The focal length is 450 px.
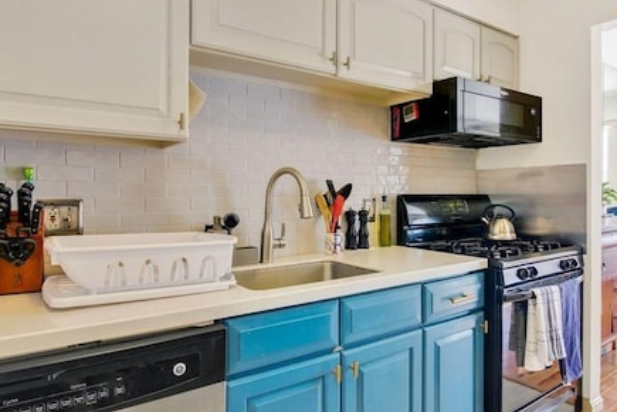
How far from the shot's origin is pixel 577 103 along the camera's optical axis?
2267 millimetres

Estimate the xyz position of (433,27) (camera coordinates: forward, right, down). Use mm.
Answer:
(2131, 617, -877)

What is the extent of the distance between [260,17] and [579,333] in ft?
7.01

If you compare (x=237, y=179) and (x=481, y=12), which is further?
(x=481, y=12)

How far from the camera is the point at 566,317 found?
6.77ft

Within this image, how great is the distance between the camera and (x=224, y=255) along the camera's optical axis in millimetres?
1407

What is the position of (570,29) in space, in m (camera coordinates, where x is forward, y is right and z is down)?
(2.30, 1.44, -0.97)

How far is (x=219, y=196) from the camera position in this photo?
1.92 m

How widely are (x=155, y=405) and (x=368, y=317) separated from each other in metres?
0.70

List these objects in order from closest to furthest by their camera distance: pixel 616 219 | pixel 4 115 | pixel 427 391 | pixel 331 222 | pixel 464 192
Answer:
pixel 4 115 < pixel 427 391 < pixel 331 222 < pixel 464 192 < pixel 616 219

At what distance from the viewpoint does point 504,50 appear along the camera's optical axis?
2.48 meters

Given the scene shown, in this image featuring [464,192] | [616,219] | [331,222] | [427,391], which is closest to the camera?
[427,391]

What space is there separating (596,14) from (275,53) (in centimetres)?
175

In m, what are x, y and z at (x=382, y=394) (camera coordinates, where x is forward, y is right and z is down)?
(1.59, 0.27, 0.67)

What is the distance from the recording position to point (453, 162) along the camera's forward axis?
2689 mm

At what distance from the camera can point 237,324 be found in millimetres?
1284

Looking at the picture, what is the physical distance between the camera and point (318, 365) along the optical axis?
144 cm

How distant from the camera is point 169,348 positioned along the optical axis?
117 cm

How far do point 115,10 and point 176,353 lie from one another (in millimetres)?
1012

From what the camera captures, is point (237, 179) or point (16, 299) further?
point (237, 179)

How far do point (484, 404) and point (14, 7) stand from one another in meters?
2.18

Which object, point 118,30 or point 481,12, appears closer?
point 118,30

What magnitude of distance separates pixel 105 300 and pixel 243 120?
3.23 feet
